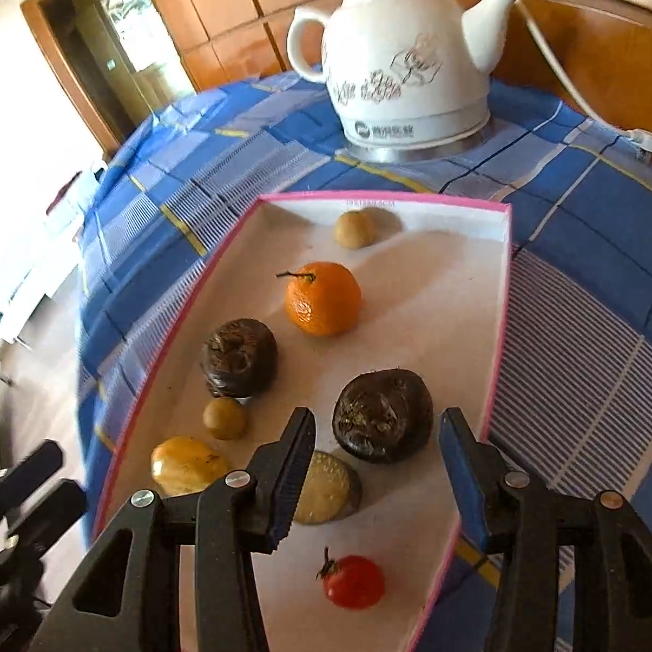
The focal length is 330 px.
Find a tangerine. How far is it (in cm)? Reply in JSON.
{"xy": [322, 296], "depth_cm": 16.6}
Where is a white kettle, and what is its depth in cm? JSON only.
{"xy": [409, 61], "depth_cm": 18.8}
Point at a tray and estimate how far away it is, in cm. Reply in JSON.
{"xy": [433, 282], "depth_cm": 19.3}
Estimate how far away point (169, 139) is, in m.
0.535
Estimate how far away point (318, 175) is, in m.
0.284
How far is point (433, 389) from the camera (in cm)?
16.1
